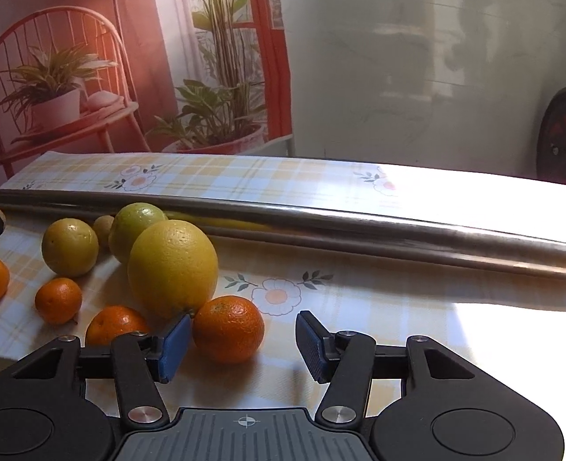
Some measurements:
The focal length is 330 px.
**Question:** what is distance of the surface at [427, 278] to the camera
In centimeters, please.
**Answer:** The camera's distance to the surface at [427, 278] comes out to 20.2 cm.

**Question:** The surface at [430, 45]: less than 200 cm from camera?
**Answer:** yes

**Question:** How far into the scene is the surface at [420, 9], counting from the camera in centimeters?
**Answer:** Seen from the camera, the surface at [420, 9] lies at a depth of 89.8 cm.

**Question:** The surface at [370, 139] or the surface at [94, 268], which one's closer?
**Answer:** Checking the surface at [94, 268] against the surface at [370, 139], the one with less depth is the surface at [94, 268].

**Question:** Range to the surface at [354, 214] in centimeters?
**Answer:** The surface at [354, 214] lies at roughly 21.6 cm from the camera.

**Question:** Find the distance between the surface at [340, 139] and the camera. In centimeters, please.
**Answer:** The surface at [340, 139] sits 129.3 cm from the camera.

